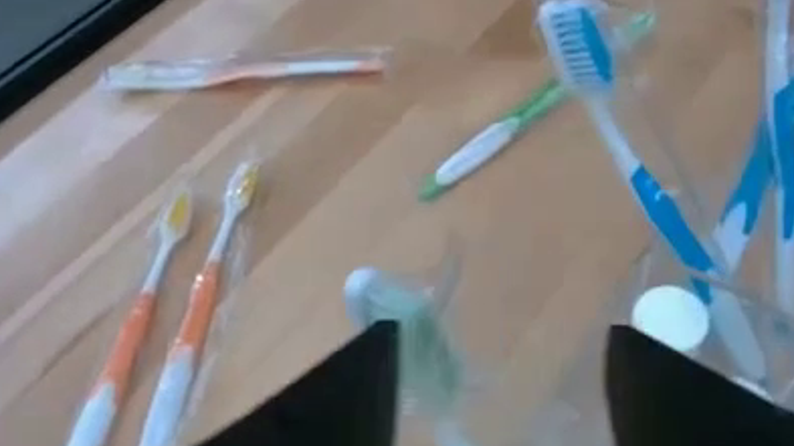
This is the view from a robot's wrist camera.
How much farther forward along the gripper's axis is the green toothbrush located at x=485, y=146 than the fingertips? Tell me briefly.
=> Roughly 27.8 cm.
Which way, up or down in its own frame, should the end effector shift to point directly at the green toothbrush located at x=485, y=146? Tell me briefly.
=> Move down.
